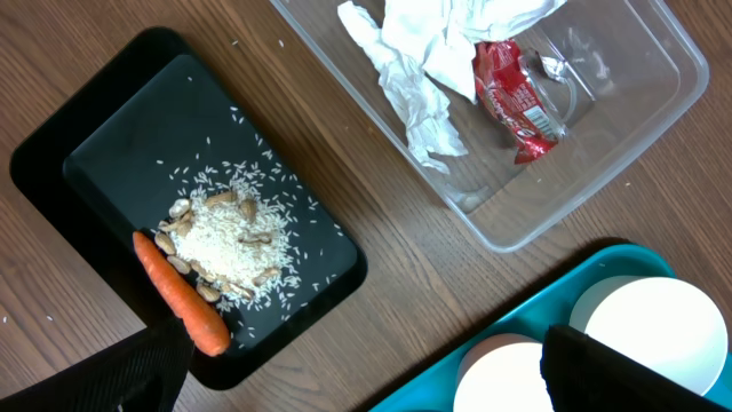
Turn the image a quarter turn counterclockwise. Which of the red wrapper or the carrot would then be further right? the carrot
If you crop this photo from the bottom edge upward, is the red wrapper the last of the two to be cut away, compared with the carrot? yes
To push the red wrapper off the farther of the photo's left and right edges, which side of it do I poke, left or right? right
To keep the red wrapper from colliding with the carrot, which sideways direction in the image should it not be moved, right or left? left
If the carrot were shoved to the right across the picture, would it head toward the middle or the edge? the middle
